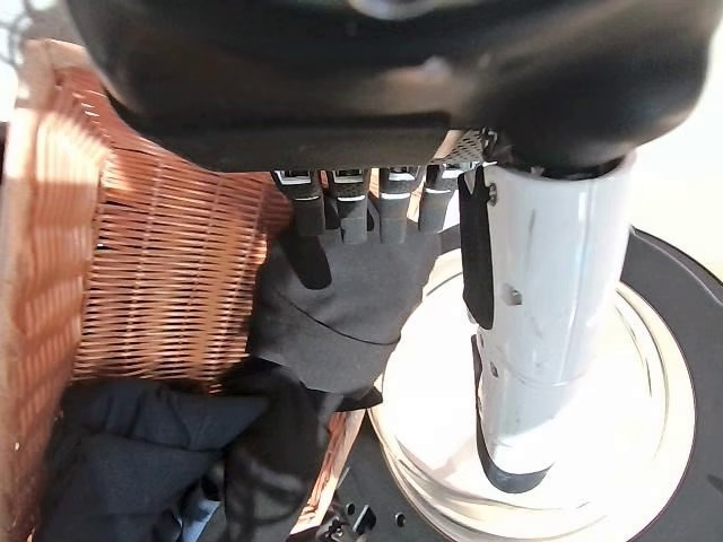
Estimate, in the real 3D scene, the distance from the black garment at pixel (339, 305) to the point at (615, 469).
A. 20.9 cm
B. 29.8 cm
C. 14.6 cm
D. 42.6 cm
A
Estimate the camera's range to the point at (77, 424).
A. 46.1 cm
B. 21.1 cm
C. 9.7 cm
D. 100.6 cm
B
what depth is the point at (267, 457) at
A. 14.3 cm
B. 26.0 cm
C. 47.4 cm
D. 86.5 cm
B
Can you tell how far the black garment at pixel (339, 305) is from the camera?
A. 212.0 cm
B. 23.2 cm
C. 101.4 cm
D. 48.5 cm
B
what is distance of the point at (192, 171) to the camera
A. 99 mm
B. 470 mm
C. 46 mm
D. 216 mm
D
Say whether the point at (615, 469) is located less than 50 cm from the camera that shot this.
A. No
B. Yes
B
